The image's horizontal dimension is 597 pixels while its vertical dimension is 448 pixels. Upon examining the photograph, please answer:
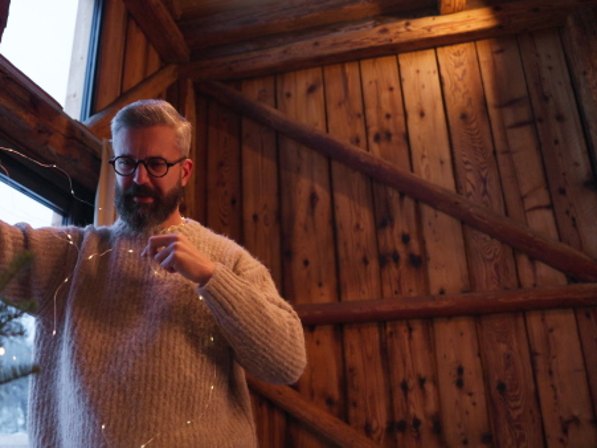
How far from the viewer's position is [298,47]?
2.96 m

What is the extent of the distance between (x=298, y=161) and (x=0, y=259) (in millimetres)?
1978

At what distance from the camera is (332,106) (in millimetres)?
2928

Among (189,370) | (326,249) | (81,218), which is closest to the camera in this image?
(189,370)

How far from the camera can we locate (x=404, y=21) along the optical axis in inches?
113

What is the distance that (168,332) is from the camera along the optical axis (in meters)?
1.09

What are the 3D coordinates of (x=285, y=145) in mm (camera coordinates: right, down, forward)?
(-67, -393, 2930)

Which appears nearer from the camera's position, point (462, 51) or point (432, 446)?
point (432, 446)

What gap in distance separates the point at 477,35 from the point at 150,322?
7.64ft

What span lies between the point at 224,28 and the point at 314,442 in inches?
80.9

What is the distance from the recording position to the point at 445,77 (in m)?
2.84

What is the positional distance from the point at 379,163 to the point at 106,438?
1985mm

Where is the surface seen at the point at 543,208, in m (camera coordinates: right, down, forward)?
(1.03, -0.06, 2.55)

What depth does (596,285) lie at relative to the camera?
2336 mm

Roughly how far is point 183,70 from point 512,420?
88.3 inches

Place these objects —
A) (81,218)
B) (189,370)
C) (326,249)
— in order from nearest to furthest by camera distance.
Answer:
(189,370)
(81,218)
(326,249)

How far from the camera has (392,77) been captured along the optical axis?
9.54 ft

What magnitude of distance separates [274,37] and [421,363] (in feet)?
5.87

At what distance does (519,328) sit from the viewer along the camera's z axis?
239 centimetres

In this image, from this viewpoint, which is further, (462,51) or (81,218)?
(462,51)

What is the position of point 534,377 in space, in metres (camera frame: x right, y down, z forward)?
(0.90, 0.59, 2.33)

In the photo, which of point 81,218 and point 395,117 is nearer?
point 81,218

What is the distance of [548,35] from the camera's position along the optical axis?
9.25 ft
